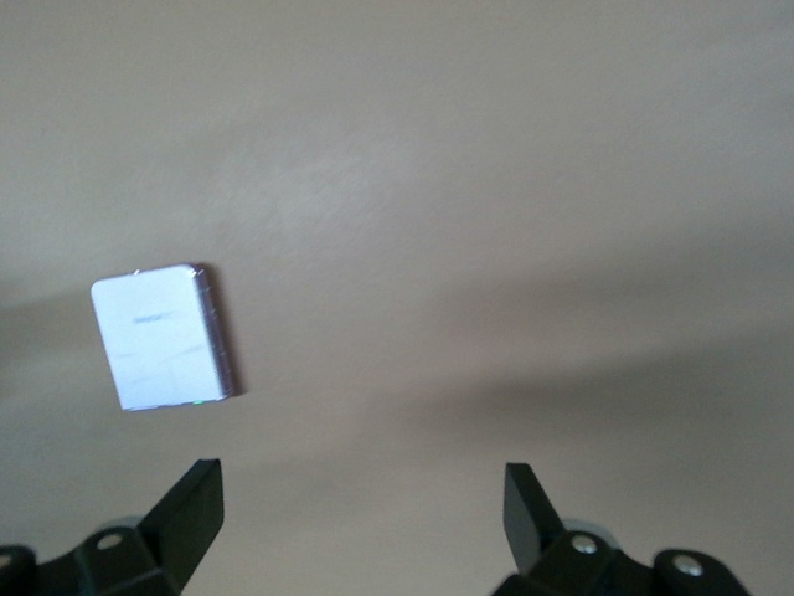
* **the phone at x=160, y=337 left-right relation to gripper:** left
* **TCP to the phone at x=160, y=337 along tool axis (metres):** 0.134
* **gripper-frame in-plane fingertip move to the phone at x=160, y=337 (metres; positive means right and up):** [-0.135, 0.022]
